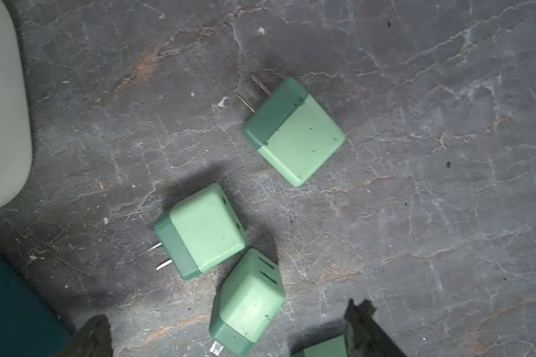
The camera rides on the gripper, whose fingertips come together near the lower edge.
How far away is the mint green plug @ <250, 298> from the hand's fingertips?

About 8.3 centimetres.

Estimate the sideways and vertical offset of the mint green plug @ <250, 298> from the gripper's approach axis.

Right 1.4 centimetres; down 5.2 centimetres.

